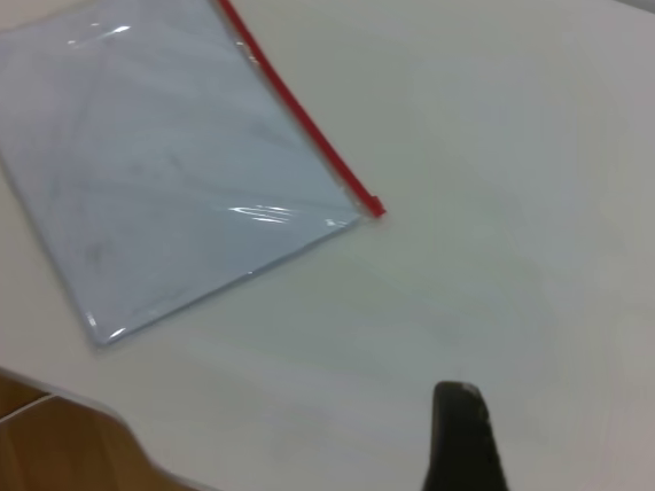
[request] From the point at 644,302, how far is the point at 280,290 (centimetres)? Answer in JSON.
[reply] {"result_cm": 27.9}
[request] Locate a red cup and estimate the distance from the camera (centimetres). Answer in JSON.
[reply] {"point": null, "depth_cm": null}
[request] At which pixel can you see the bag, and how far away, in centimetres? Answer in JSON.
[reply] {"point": [158, 143], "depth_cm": 56.0}
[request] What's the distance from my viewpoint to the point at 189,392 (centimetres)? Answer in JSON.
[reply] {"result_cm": 46.3}
